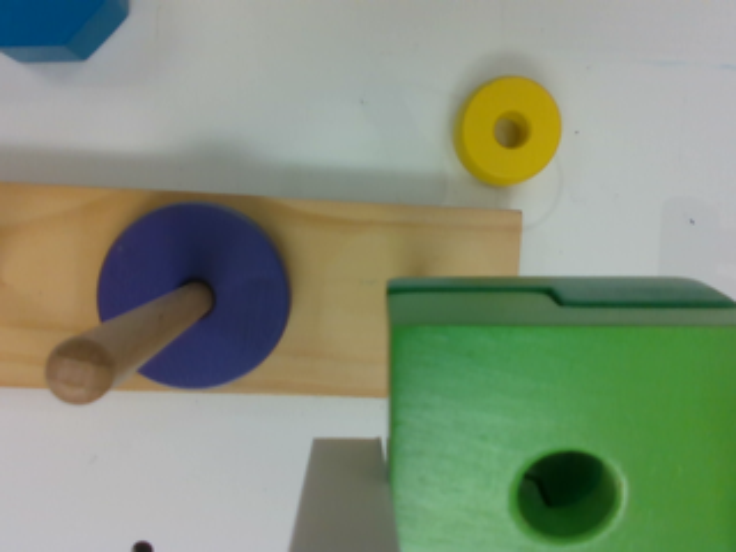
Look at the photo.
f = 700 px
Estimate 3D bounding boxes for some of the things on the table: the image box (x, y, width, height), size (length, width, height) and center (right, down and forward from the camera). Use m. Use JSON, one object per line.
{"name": "yellow ring", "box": [455, 76, 106, 110], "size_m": [0.046, 0.043, 0.018], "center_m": [0.061, -0.063, 0.315]}

